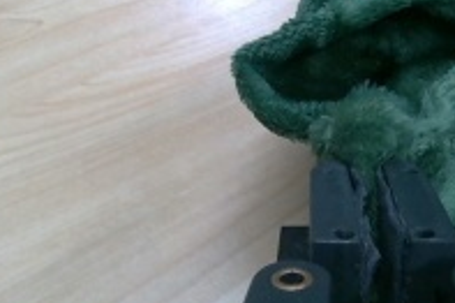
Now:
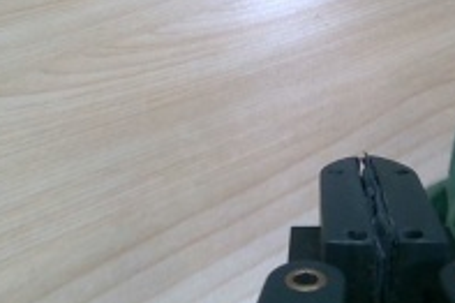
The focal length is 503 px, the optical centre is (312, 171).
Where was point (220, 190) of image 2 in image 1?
[167, 256]
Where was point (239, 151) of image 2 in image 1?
[184, 210]
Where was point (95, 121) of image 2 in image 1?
[27, 190]
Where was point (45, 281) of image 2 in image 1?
out of view
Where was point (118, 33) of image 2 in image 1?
[47, 88]
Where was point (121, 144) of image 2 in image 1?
[57, 214]
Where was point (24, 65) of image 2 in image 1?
out of view
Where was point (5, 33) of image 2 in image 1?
out of view
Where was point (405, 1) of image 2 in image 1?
hidden
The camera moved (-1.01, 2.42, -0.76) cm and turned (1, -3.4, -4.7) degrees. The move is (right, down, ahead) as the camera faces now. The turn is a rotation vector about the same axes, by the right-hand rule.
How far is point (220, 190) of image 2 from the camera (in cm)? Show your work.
Match in image 1: (167, 256)
Lens distortion: small
Without the rotation = (167, 256) rotated by (-1, 3.4, 4.7) degrees = (192, 253)
Disparity in y = 253 - 190 = 63 px
Pixels from centre = 253 - 171 = 82 px
Depth = (focal length * move down - pixels from centre * move ahead) / disparity = (503 * 2.42 - 82 * (-0.76)) / 63 = (1217.26 - (-62.32)) / 63 = 1279.58 / 63 = 20.3 cm
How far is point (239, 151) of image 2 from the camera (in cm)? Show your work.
Match in image 1: (184, 210)
Lens distortion: small
Without the rotation = (184, 210) rotated by (-1, 3.4, 4.7) degrees = (212, 209)
Disparity in y = 209 - 151 = 58 px
Pixels from centre = 209 - 171 = 38 px
Depth = (focal length * move down - pixels from centre * move ahead) / disparity = (503 * 2.42 - 38 * (-0.76)) / 58 = (1217.26 - (-28.88)) / 58 = 1246.14 / 58 = 21.5 cm
